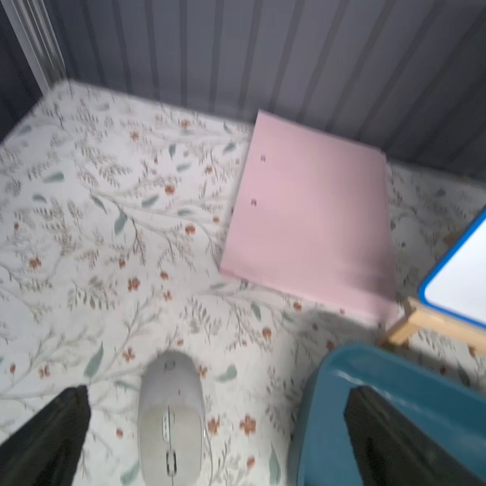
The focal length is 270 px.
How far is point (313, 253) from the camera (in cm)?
37.9
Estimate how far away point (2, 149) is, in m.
0.431
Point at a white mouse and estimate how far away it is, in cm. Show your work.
Position in the image: (171, 413)
Endpoints: (138, 420), (204, 420)
Apparent size = 204 - 138 = 66 px
Actual size ≈ 6.1 cm
Distance = focal length * actual size / apparent size = 270 * 6.1 / 66 = 25.0 cm
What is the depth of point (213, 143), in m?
0.481
